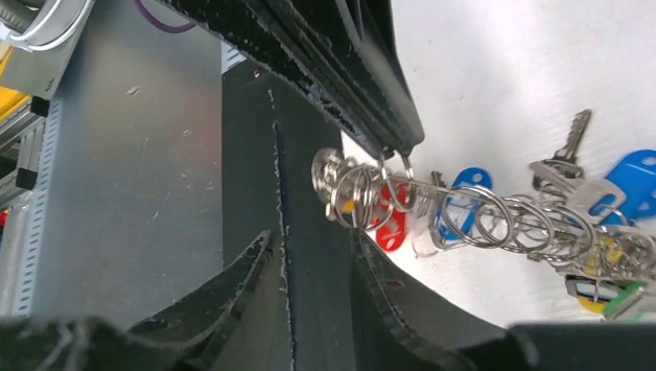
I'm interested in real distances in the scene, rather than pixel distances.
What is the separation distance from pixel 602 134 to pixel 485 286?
0.105 m

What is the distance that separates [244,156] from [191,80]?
0.141 m

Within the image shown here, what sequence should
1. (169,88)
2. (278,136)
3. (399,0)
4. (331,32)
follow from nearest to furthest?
(331,32) → (399,0) → (278,136) → (169,88)

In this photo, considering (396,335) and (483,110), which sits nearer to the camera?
(396,335)

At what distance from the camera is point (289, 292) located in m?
0.336

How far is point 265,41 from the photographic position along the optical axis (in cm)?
10.5

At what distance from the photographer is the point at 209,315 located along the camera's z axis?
3.12 inches

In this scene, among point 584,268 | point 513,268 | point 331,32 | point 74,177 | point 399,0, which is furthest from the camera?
point 74,177

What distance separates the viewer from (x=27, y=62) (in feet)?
2.375

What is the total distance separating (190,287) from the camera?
1.285 ft

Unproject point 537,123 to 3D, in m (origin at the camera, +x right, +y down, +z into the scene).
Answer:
(0.123, -0.036, 0.268)

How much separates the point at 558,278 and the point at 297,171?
0.657 ft

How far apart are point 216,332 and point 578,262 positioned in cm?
21.1

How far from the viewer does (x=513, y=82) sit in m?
0.283

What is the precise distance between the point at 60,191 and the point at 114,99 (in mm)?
143

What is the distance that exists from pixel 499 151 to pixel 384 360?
234 millimetres

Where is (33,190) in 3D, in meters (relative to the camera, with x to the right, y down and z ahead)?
(-0.420, 0.008, 0.629)

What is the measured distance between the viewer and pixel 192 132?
1.496 ft

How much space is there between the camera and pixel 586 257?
221 mm

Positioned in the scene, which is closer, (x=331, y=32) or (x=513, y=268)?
(x=331, y=32)

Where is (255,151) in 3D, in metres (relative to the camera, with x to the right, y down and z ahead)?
(-0.064, -0.030, 0.394)

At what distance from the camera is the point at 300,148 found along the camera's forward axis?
1.204 ft

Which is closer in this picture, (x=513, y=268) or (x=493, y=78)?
(x=513, y=268)
